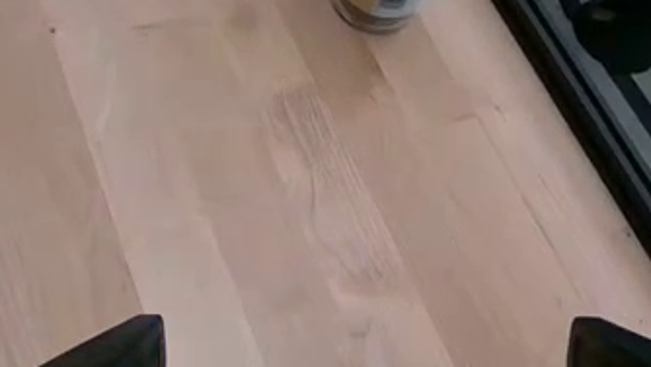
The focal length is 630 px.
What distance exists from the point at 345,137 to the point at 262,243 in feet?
0.290

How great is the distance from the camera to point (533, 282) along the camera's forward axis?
0.366m

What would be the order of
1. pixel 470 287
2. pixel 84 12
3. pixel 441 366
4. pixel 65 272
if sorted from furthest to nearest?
pixel 84 12
pixel 470 287
pixel 441 366
pixel 65 272

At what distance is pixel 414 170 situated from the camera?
38.4 cm

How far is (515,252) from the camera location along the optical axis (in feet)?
1.224

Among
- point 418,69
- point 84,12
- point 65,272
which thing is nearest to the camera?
point 65,272

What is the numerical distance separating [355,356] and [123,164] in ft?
0.521

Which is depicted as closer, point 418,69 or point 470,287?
point 470,287

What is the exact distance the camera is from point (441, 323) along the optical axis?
0.339m

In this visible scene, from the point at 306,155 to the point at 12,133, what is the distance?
0.523 ft

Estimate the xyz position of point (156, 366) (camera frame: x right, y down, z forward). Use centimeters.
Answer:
(-2.7, 2.9, 9.8)

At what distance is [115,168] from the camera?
0.335 metres

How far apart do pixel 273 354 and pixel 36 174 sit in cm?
15.3

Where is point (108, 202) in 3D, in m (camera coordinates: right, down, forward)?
(-0.113, 0.010, 0.325)

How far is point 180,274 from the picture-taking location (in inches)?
12.44

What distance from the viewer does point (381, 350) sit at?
32.3 centimetres

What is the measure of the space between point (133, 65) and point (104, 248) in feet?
0.381

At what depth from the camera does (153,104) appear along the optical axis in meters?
0.360

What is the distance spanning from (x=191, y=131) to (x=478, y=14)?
23.1 cm

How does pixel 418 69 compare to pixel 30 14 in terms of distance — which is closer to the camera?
pixel 30 14

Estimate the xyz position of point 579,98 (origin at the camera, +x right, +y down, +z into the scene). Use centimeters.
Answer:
(16.7, -5.5, 42.5)

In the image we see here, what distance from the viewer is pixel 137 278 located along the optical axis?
1.014 ft

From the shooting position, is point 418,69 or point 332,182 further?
point 418,69
